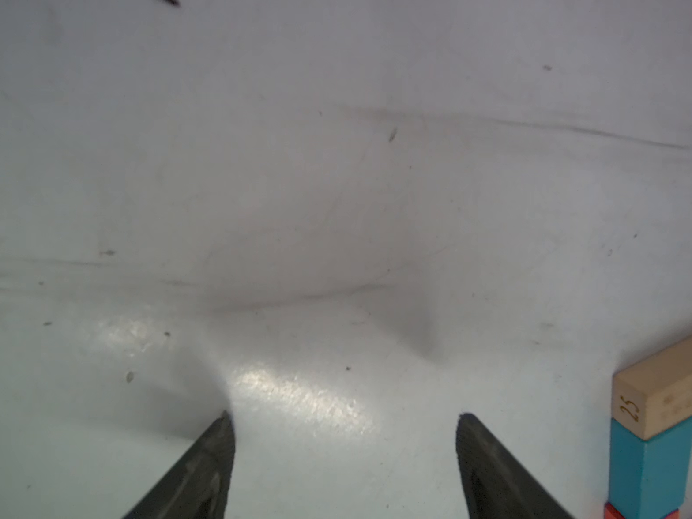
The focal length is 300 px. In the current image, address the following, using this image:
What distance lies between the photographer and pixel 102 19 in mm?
61

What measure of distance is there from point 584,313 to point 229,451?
143mm

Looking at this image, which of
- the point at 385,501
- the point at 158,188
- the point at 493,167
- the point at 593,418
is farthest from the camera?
the point at 593,418

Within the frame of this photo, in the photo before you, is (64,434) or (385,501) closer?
(64,434)

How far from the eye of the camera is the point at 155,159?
0.232 ft

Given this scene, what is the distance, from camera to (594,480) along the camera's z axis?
0.164 m

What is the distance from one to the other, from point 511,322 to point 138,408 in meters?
0.130

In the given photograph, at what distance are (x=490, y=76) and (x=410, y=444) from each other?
0.125 m

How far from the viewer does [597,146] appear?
4.11 inches

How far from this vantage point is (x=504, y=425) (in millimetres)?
132

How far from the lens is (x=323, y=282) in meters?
0.092

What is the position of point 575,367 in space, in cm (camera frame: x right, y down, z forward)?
(9.9, 4.4, 13.4)

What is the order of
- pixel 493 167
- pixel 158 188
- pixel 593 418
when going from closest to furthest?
pixel 158 188, pixel 493 167, pixel 593 418

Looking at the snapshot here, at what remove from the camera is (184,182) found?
74 mm

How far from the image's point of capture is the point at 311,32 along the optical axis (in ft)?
0.238

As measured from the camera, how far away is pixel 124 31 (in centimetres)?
6.3

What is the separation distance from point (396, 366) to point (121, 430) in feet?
0.296

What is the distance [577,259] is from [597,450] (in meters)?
0.108

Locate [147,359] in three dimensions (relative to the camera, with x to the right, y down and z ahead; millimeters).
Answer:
(-58, 27, 84)

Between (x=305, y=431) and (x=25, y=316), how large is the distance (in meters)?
0.087

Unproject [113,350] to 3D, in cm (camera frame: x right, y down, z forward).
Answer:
(-6.5, 2.4, 8.0)

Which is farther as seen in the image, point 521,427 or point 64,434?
point 521,427
